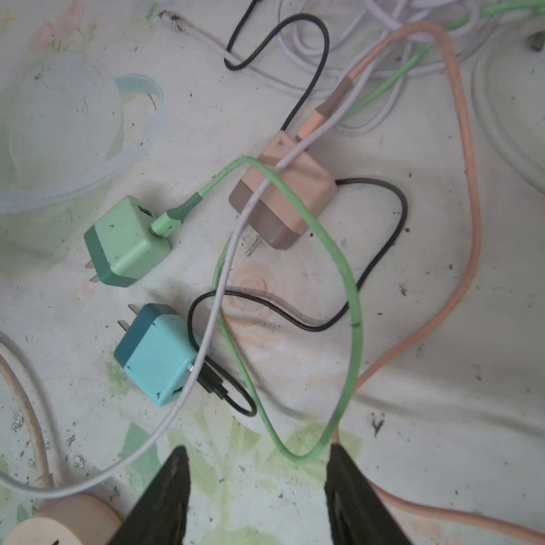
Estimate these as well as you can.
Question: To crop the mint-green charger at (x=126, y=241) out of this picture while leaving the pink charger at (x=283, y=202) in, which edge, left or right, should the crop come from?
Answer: left

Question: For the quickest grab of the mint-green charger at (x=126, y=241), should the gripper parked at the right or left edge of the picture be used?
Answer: left

